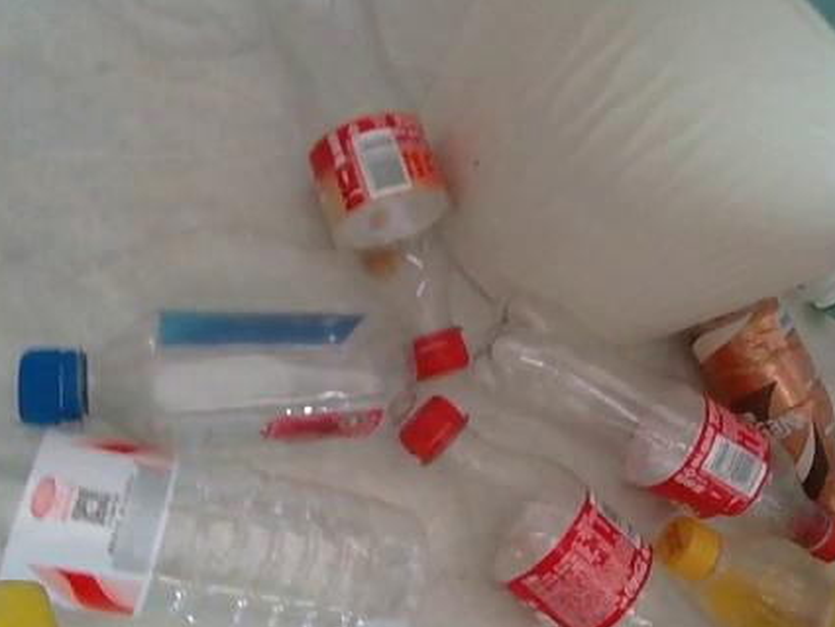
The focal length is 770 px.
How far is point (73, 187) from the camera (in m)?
0.37
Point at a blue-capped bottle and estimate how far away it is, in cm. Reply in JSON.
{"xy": [215, 376], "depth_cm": 32.3}
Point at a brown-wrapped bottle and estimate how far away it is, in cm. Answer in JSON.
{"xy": [773, 390], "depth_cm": 43.8}
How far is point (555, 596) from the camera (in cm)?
34.6
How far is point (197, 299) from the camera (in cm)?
37.2
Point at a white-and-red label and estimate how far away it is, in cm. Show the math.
Position in the image: (156, 535)
Endpoints: (67, 608), (111, 440)
Size in pixels = sqrt((111 - 67)^2 + (608 - 440)^2) = 174 px
Real size ≈ 5.9 cm
Depth = focal length * real size / size in pixels = 770 * 5.9 / 174 = 26.1 cm
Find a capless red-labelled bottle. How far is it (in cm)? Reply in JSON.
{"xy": [372, 152], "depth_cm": 36.9}
